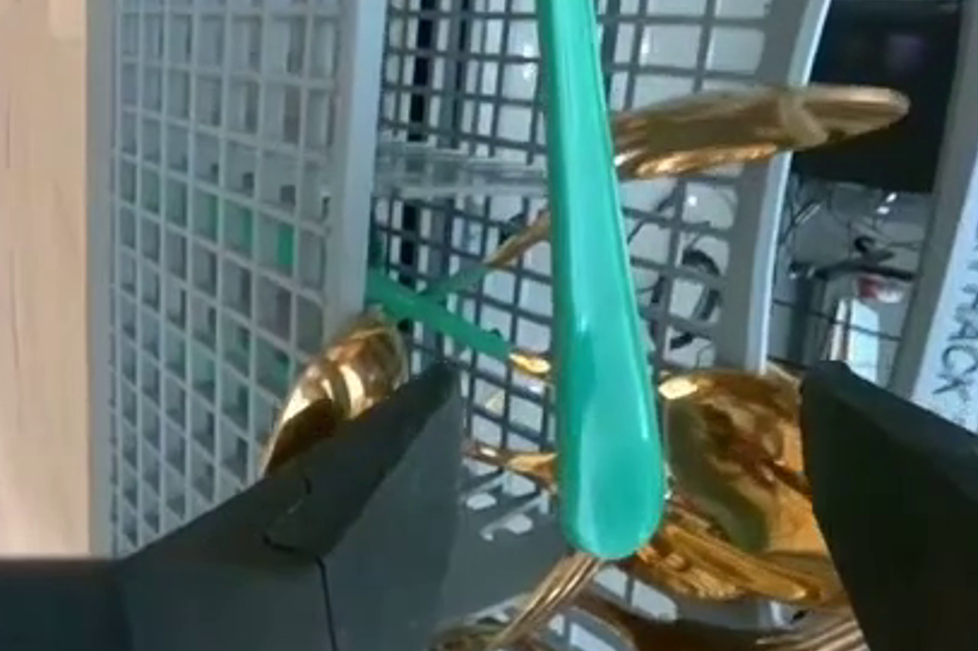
Report the depth value at the teal handle seen at 609,426. Tell me briefly. -> In this image, the depth of the teal handle seen at 609,426 is roughly 10 cm.
